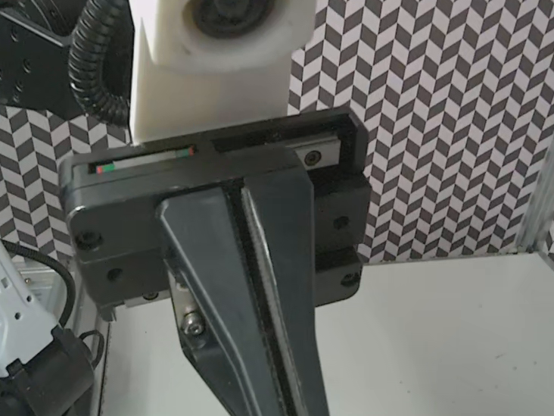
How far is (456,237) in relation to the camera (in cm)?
92.4

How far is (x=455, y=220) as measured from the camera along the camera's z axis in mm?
904

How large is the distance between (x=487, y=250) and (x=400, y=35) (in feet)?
1.421

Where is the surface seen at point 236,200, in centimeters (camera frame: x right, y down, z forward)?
(-1.1, -0.2, 14.5)

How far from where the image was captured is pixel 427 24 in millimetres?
718

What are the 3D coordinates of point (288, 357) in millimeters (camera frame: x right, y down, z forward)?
(3, 34, 123)

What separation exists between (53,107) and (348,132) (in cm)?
14.8

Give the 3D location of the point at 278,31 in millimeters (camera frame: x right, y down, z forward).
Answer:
(1, -40, 123)

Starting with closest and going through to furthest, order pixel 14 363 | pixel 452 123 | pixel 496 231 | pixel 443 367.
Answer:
pixel 14 363
pixel 443 367
pixel 452 123
pixel 496 231

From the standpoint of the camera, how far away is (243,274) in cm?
13.0

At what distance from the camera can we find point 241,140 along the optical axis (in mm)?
156

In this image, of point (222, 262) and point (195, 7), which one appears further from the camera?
point (222, 262)

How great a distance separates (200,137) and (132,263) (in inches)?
1.89

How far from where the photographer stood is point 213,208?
0.137m

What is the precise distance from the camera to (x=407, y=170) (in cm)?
83.6

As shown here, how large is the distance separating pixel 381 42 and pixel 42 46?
0.577 meters

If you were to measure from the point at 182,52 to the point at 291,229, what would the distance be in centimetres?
5.1

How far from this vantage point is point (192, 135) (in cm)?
15.4

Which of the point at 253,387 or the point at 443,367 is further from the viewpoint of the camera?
the point at 443,367

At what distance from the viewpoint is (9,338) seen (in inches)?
17.10

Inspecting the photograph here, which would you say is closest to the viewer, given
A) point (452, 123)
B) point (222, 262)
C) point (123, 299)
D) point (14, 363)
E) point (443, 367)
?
point (222, 262)

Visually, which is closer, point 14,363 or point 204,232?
point 204,232

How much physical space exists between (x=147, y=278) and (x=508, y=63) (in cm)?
74.4
